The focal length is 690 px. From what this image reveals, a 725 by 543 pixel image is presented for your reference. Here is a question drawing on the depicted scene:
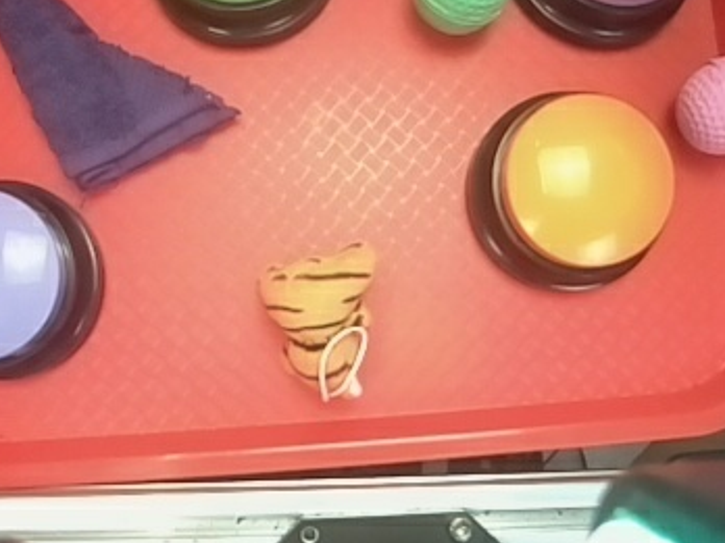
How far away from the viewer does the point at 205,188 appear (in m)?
0.302

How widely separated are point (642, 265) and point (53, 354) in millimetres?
261

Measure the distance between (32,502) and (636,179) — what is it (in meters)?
0.280

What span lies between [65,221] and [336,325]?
4.74 inches

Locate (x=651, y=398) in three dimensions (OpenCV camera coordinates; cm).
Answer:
(12.9, 5.6, 30.5)

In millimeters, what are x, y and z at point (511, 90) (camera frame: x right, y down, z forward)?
(67, -82, 319)

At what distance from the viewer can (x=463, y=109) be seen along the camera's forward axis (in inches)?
12.43

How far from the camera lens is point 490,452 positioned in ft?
0.939

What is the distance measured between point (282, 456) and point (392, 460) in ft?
0.152

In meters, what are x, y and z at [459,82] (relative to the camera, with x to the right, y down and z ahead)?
(0.043, -0.085, 0.317)

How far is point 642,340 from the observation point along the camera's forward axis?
310 mm

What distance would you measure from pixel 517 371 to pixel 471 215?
72 millimetres

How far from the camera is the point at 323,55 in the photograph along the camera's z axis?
31.5cm

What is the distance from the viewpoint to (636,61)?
32.5 centimetres

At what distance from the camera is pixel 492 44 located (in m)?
0.321

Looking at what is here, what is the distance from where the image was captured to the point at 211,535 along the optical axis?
0.862ft

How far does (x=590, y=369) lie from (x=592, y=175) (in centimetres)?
8.6

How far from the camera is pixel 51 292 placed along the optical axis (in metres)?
0.266
